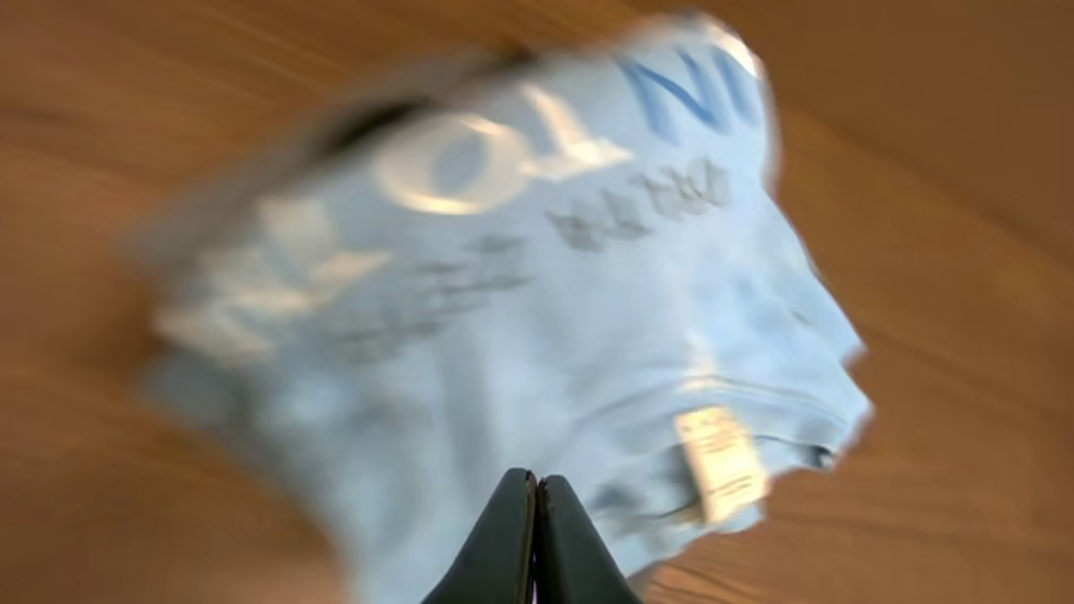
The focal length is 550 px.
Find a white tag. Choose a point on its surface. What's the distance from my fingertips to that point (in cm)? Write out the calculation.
Where the fingertips would meet: pixel (533, 496), depth ≈ 9.5 cm
White tag: pixel (717, 442), depth ≈ 19.0 cm
Forward = object depth - fingertip depth = 19.0 - 9.5 = 9.5 cm
Right of the fingertips ≈ 6.3 cm
Down from the fingertips ≈ 1.5 cm
Total distance = sqrt(forward^2 + right^2 + down^2) = sqrt(9.5^2 + 6.3^2 + 1.5^2) = 11.5 cm
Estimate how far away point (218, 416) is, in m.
0.24
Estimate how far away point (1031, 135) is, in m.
0.52
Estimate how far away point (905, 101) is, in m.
0.48
